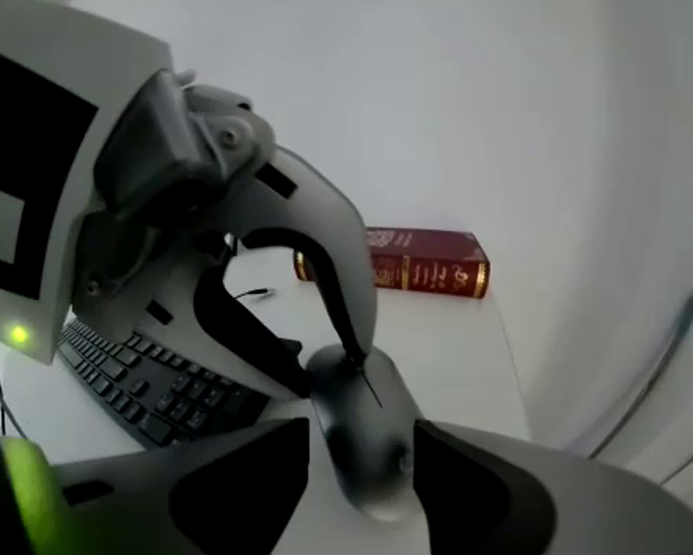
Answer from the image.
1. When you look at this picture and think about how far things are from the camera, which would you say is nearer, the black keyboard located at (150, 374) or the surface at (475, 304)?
the black keyboard located at (150, 374)
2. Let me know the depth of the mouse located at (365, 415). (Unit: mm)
100mm
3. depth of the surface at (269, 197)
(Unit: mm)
101mm
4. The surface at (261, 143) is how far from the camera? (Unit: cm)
8.8cm
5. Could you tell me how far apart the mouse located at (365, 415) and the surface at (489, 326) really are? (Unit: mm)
186mm
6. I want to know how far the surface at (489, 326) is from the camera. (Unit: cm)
22.0cm
